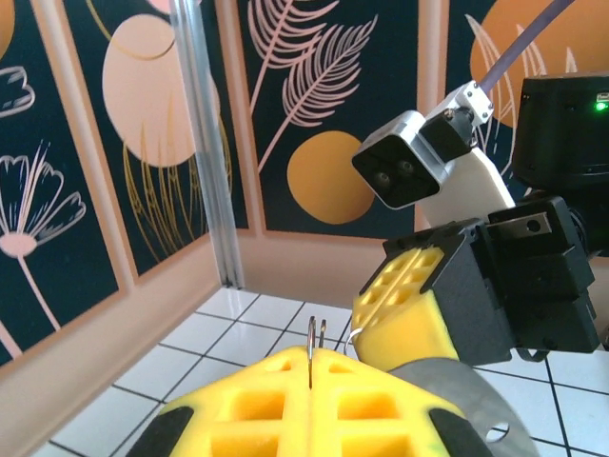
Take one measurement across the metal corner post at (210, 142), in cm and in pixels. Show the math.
Physical size ~ 5.2 cm
Edges: (195, 146), (220, 141)
Apparent size = sqrt((220 - 195)**2 + (146 - 141)**2) = 25 px
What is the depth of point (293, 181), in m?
0.75
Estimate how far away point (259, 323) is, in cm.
68.7
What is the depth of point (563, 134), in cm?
20.7
